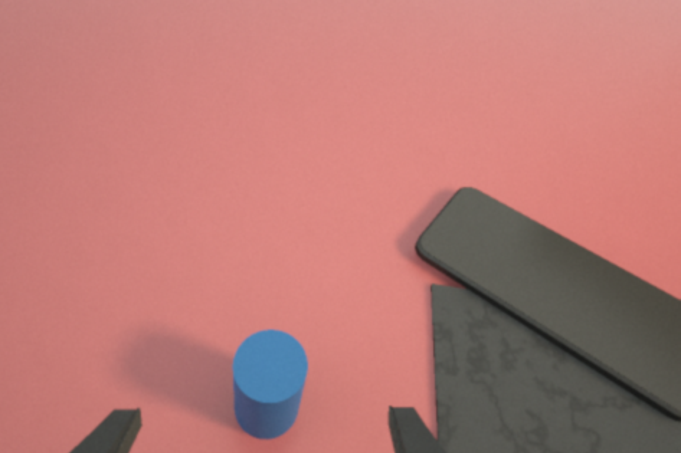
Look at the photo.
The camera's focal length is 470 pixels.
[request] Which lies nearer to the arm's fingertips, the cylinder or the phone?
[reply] The cylinder.
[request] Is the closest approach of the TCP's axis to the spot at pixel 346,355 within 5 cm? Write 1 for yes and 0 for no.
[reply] 0
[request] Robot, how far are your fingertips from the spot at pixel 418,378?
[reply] Roughly 16.1 cm.
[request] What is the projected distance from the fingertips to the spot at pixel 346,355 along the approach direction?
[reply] Roughly 13.0 cm.
